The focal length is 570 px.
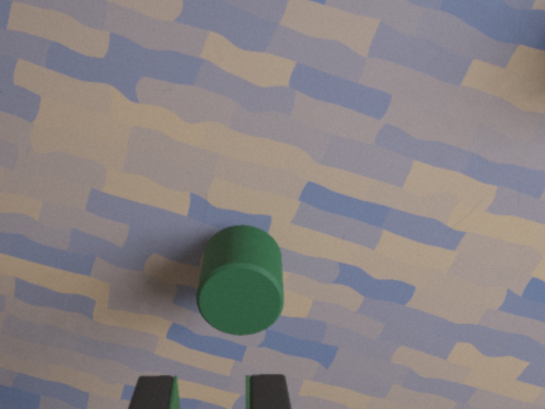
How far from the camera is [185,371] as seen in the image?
21.0 cm

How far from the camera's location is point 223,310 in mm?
168

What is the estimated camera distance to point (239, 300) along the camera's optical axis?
167mm

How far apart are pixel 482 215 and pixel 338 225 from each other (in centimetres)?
4.5

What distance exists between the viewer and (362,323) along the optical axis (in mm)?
201

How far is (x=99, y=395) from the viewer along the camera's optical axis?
0.705ft

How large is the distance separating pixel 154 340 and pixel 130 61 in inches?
3.90

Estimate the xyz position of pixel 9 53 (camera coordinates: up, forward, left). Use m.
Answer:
(0.043, 0.158, 0.074)

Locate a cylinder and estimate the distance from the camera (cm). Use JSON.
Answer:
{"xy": [241, 281], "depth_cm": 16.4}

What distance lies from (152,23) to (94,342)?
0.115 meters

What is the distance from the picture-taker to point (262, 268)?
163 mm

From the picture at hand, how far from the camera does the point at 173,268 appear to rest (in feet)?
0.624

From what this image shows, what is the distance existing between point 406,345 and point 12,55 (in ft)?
0.520

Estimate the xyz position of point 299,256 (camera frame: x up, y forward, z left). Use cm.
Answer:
(-1.7, 18.9, -0.9)

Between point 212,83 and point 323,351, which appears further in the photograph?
point 323,351

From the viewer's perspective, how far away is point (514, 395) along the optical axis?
217 mm
